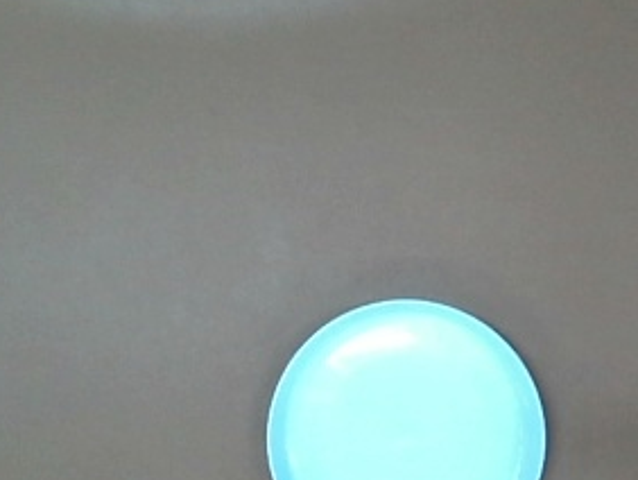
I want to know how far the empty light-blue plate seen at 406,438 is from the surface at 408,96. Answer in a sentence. A straight line from the empty light-blue plate seen at 406,438 to the surface at 408,96 would be 9 in long.
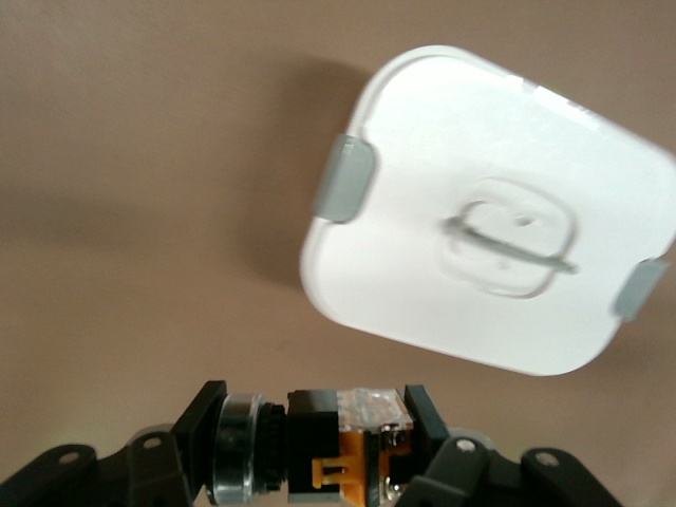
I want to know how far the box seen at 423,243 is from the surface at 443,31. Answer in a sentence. A straight line from the box seen at 423,243 to the surface at 443,31 would be 10 in long.
